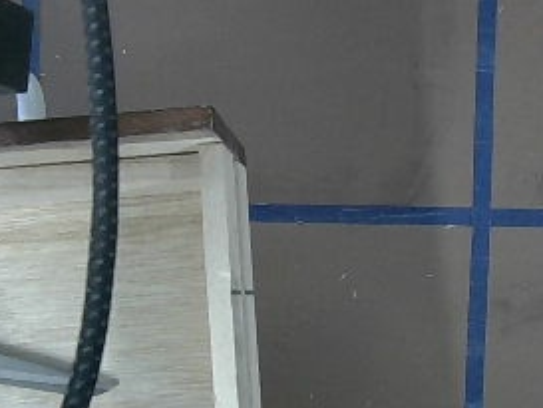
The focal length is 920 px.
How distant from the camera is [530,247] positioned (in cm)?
48.7

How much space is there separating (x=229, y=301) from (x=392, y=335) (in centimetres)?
17.7

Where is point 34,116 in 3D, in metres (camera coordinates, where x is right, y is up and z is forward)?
(-0.093, 0.034, 0.379)

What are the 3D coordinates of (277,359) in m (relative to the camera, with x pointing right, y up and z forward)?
(0.003, -0.085, 0.504)

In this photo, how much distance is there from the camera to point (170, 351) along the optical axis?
1.286 feet

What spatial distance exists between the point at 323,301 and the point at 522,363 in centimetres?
11.3

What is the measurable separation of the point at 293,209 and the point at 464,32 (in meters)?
0.13

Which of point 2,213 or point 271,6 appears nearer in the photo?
point 2,213

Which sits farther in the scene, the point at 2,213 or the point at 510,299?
the point at 510,299

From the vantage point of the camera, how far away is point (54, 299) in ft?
1.31

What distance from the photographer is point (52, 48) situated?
1.691 feet

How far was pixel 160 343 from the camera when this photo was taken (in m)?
0.39

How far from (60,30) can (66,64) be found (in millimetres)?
18

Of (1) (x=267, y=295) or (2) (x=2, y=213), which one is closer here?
(2) (x=2, y=213)

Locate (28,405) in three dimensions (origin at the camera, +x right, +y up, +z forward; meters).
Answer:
(-0.103, -0.086, 0.397)

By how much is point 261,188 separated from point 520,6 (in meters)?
0.17

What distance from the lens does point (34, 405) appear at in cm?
39.7

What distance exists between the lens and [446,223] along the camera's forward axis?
49.2cm

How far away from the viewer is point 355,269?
49.8 centimetres

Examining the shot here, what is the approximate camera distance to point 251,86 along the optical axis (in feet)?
1.65

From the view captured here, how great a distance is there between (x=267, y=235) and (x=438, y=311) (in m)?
0.10
